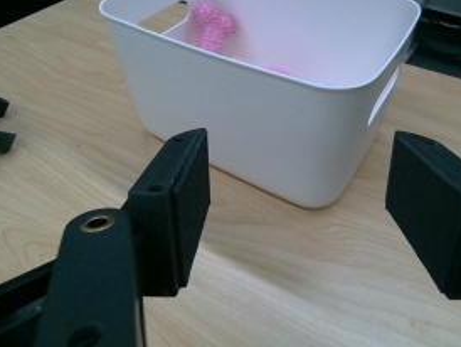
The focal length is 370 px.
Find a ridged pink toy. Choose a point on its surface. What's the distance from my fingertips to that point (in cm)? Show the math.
Where the fingertips would meet: pixel (297, 166), depth ≈ 11.2 cm
Ridged pink toy: pixel (216, 24), depth ≈ 43.5 cm
Ahead = object depth − fingertip depth = 43.5 − 11.2 = 32.3 cm
Right of the fingertips ≈ -7.1 cm
Down from the fingertips ≈ -14.9 cm
Total distance = √(ahead² + right² + down²) = √(32.3² + (-7.1)² + (-14.9)²) = 36.3 cm
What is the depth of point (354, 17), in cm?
37.9
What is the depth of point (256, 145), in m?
0.31
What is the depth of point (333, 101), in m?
0.24
